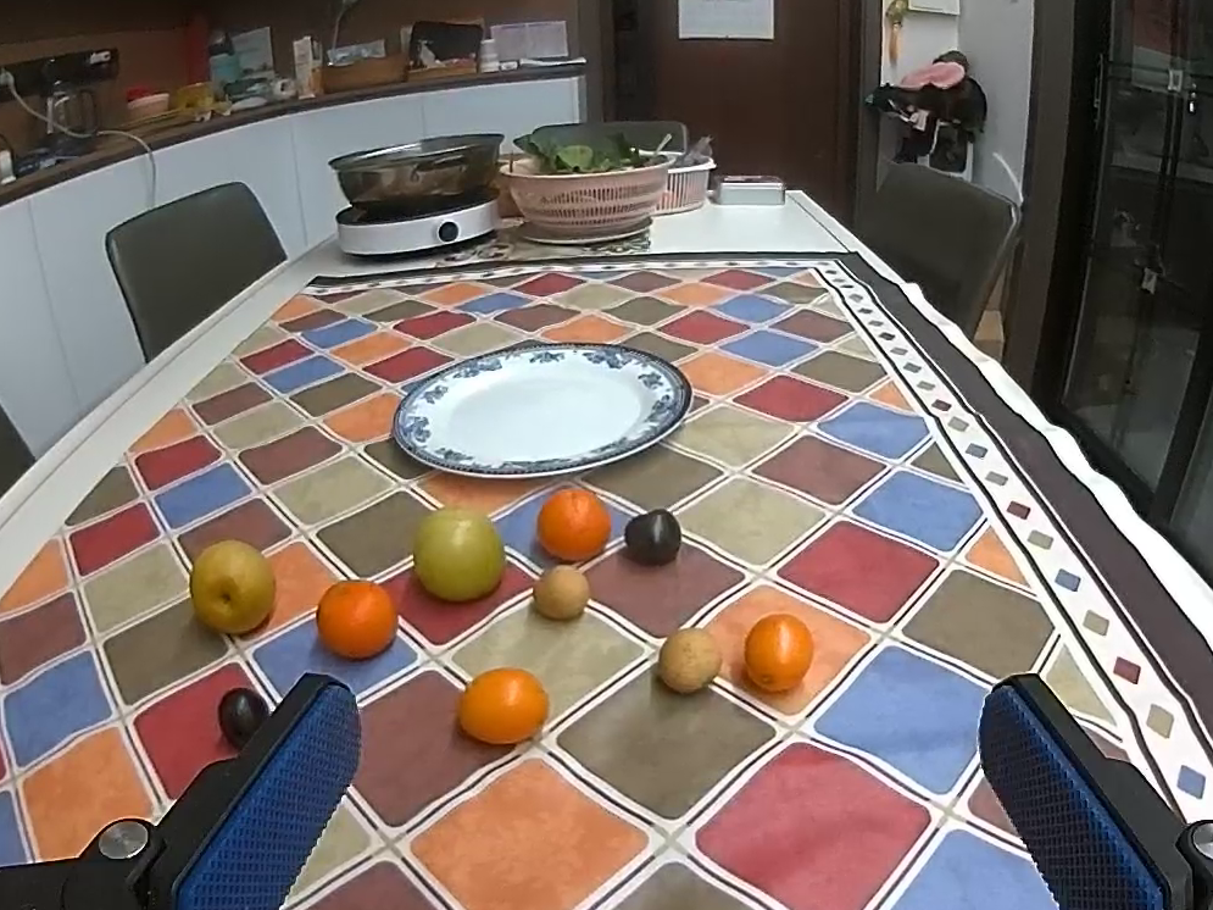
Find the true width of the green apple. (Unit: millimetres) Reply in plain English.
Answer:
The green apple has a width of 47 mm.
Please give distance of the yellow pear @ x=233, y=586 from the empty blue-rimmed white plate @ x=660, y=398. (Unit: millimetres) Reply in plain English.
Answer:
The 3D distance between the yellow pear and the empty blue-rimmed white plate comes to 322 mm.
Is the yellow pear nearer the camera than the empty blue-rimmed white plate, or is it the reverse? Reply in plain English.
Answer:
Of the yellow pear and the empty blue-rimmed white plate, the camera is closer to the yellow pear.
